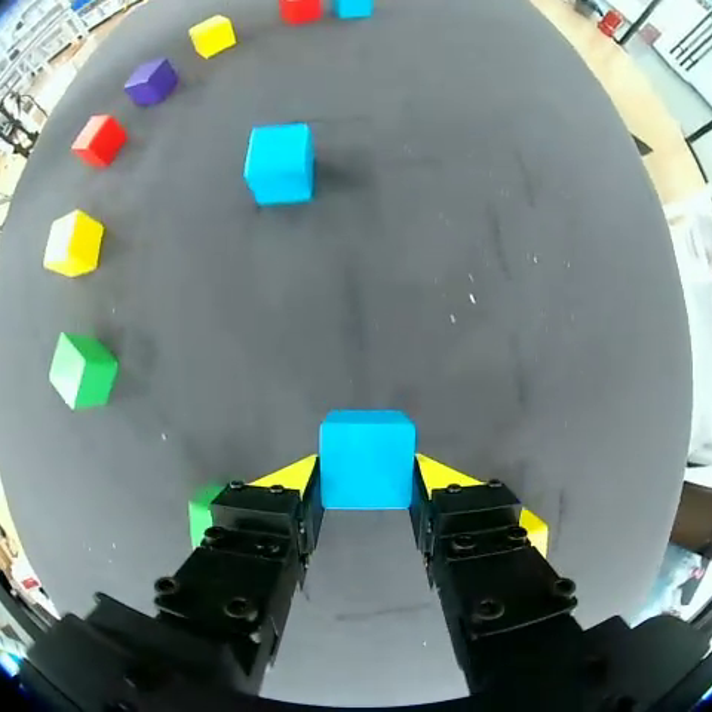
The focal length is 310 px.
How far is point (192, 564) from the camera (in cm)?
4.7
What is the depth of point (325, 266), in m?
0.15
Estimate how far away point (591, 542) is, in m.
0.15
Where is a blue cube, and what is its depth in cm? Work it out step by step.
Location: (365, 445)
Endpoints: (319, 460), (413, 460)
Span in pixels = 413 − 319 = 94 px
Physical span ≈ 2.9 cm
Distance = focal length × physical span / span in pixels = 310 × 2.9 / 94 = 9.6 cm
